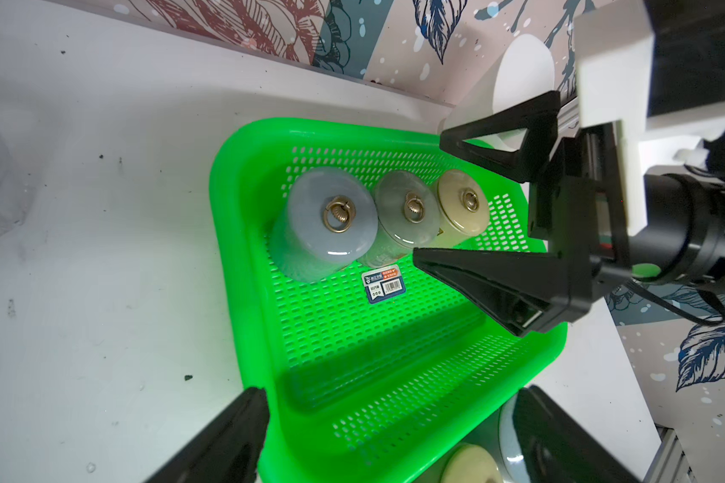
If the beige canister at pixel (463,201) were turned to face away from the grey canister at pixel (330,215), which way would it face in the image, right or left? Right
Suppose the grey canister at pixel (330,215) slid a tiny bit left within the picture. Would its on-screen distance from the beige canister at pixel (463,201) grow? Yes
